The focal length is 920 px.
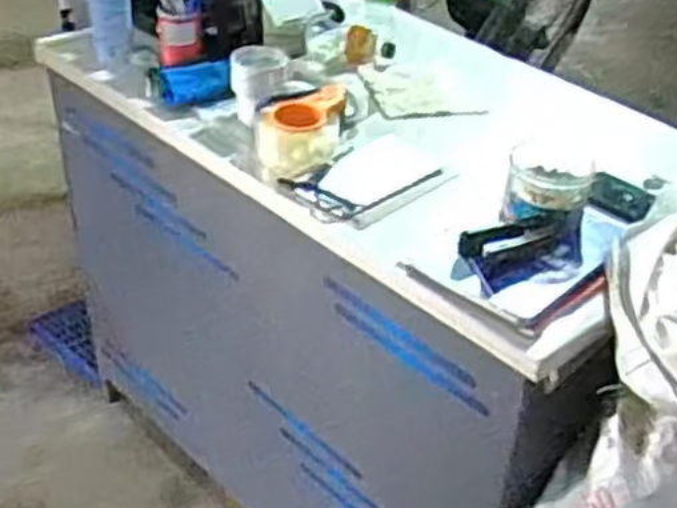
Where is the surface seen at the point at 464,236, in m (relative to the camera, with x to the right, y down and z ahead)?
(0.159, -0.022, 1.156)

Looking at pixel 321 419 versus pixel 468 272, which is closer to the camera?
pixel 468 272

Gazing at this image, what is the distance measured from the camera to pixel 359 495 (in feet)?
4.859

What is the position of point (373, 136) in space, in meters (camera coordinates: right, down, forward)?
(0.058, -0.187, 1.495)

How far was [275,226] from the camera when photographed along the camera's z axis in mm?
1358

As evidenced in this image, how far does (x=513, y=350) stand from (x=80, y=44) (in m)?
0.949

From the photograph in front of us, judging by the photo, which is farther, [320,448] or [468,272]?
[320,448]

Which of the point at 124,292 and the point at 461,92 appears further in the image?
the point at 124,292

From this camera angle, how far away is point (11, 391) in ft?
7.579

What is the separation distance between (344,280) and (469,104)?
0.502 metres

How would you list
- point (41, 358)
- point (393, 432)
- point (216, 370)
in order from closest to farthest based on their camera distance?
point (393, 432) < point (216, 370) < point (41, 358)

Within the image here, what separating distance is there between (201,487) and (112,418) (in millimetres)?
328

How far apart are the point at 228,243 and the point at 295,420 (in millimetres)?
315

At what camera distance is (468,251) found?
1143 millimetres

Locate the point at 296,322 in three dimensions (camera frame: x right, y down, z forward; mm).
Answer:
(-64, 106, 1430)

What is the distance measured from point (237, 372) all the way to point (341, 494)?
0.937 ft

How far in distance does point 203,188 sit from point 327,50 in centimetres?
39.2

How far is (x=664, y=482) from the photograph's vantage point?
3.417 ft

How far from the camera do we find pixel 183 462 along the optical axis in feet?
6.664

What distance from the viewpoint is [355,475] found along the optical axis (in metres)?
1.468

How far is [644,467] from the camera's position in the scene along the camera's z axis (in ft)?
3.465

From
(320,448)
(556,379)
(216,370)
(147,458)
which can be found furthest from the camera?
(147,458)

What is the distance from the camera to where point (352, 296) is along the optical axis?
1288mm
